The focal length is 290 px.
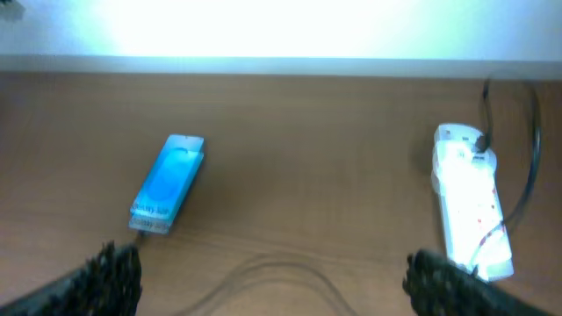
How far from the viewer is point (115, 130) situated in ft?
1.854

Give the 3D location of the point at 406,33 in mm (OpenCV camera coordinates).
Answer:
(242, -233, 536)

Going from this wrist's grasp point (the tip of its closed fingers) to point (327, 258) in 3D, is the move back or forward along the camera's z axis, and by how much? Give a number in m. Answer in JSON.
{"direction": "forward", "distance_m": 0.286}

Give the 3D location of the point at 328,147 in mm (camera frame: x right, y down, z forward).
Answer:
(85, -17, 485)

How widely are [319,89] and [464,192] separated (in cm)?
31.0

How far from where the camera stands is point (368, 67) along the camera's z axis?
0.591 meters

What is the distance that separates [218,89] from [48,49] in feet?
1.630

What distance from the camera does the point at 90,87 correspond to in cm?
65.4

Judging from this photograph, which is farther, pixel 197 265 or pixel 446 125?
pixel 446 125

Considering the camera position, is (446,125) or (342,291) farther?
(446,125)

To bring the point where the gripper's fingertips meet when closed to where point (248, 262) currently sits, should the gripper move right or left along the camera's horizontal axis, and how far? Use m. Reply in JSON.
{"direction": "left", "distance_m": 0.041}

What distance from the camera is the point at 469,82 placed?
1.759ft

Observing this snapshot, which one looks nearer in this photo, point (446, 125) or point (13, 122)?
point (446, 125)

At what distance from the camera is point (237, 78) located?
0.614 m

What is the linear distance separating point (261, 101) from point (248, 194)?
0.677 ft

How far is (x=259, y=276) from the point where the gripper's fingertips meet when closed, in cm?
30.9

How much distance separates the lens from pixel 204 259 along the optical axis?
1.307 feet

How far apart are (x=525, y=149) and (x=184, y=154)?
55.2cm

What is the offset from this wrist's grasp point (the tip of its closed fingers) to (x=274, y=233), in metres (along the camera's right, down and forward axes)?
(-0.006, 0.074, 0.314)

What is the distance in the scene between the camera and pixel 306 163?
0.471m

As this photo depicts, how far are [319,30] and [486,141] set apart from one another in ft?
1.153

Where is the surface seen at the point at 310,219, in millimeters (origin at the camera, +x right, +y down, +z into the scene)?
(46, 90, 415)

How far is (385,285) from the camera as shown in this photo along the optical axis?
354mm

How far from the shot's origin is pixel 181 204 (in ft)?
1.482

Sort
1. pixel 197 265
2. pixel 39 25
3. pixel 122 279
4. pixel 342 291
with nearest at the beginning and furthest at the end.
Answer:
1. pixel 122 279
2. pixel 342 291
3. pixel 197 265
4. pixel 39 25

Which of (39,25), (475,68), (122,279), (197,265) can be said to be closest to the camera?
(122,279)

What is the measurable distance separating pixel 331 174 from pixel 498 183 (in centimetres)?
24.2
